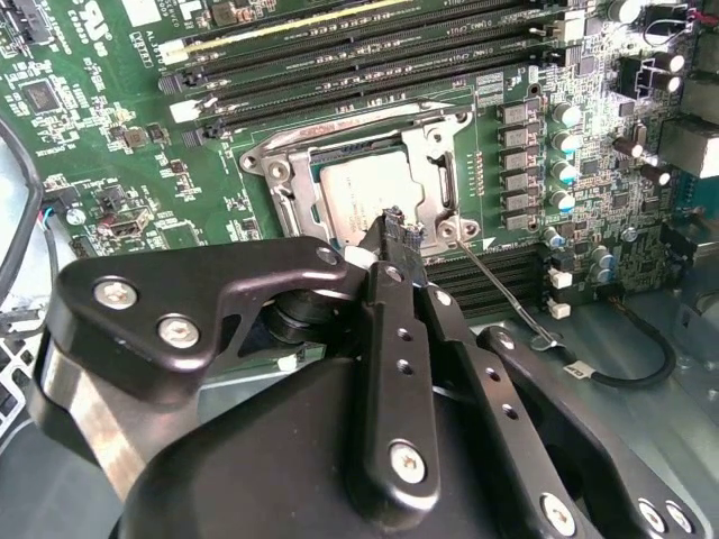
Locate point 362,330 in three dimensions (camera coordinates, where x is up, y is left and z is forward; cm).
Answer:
(-1.5, -0.1, 10.2)

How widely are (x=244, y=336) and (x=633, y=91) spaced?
18.4cm

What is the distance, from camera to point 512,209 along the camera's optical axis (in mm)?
208

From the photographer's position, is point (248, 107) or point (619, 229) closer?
point (248, 107)

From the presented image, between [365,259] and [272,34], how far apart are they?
3.79 inches

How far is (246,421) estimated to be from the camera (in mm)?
70

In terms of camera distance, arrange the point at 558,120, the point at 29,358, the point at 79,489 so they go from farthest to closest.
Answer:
the point at 29,358, the point at 79,489, the point at 558,120

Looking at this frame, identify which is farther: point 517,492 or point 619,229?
point 619,229

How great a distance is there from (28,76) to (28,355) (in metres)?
0.16

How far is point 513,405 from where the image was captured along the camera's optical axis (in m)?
0.09

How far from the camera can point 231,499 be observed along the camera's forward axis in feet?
0.19

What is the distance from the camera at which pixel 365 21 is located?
0.548 ft

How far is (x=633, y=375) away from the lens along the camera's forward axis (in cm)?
20.6

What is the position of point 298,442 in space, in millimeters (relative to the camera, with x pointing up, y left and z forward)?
(-28, 9, 70)

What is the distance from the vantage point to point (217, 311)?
0.08 meters

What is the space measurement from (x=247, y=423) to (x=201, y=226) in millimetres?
159

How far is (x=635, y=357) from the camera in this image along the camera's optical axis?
0.701 ft

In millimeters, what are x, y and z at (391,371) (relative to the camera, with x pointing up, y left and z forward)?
(-20, -6, 83)

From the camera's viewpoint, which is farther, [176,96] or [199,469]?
[176,96]

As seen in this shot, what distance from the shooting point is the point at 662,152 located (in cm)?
20.1

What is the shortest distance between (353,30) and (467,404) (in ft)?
0.47

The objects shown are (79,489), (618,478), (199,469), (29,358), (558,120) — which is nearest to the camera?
(199,469)

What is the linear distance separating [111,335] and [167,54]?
0.12 meters
